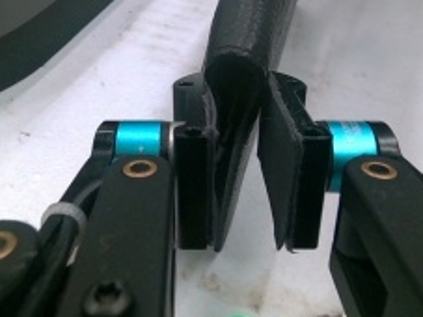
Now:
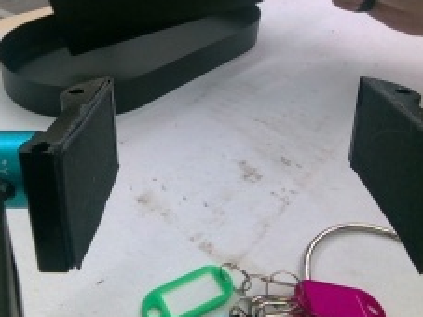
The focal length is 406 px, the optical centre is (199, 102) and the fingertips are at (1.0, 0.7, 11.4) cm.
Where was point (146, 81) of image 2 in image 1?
[40, 26]
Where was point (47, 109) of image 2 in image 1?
out of view
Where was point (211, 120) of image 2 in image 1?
[152, 64]
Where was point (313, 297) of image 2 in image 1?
out of view
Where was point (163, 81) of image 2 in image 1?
[64, 20]
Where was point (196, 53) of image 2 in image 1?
out of view
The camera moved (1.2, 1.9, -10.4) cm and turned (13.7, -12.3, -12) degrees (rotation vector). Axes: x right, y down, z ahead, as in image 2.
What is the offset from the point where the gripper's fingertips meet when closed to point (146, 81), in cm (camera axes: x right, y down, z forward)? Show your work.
Match in image 1: (40, 26)
Lens distortion: small
Corrected for the turn = (40, 26) rotated by (-13.7, 12.3, 12) degrees = (144, 105)
Shift in y = 105 - 81 = 24 px
Pixels from centre = 105 - 102 = 3 px
Depth = (focal length * move down - pixels from centre * move ahead) / shift = (406 * 1.9 - 3 * (-10.4)) / 24 = (771.4 - (-31.2)) / 24 = 802.6 / 24 = 33.4 cm
Right of the camera = (x - centre x) * depth / focal length = (146 - 199) * 33.4 / 406 = -4.4 cm
Down from the camera = (y - centre y) * depth / focal length = (81 - 102) * 33.4 / 406 = -1.7 cm
From the fingertips = (right, down, depth) - fingertips = (-4.4, -1.7, 33.4) - (1.0, 0.7, 11.4) = (-5.4, -2.4, 22.0) cm
Is that point where the fingertips would close? no
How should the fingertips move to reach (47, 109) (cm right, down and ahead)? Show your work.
Match in image 1: out of view, so can't triangulate
Depth ≈ 31.5 cm
Right of the camera = (x - centre x) * depth / focal length = (47 - 199) * 31.5 / 406 = -11.8 cm
Down from the camera = (y - centre y) * depth / focal length = (109 - 102) * 31.5 / 406 = 0.5 cm
From the fingertips = (right, down, depth) - fingertips = (-11.8, 0.5, 31.5) - (1.0, 0.7, 11.4) = (-12.8, -0.2, 20.1) cm
Is that point where the fingertips would close? no
